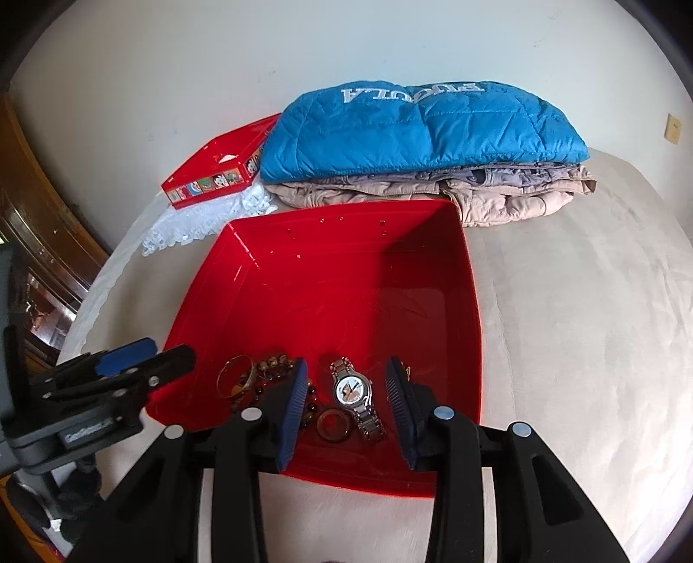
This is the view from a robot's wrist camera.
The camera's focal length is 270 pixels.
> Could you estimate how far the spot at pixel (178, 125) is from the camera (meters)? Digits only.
0.536
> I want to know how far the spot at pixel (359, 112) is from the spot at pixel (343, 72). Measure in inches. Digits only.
9.8
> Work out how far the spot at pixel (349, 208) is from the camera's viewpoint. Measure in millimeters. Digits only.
250
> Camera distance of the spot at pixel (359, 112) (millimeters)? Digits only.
302
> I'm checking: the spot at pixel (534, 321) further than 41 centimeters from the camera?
no
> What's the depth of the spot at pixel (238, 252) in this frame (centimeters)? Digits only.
30.1
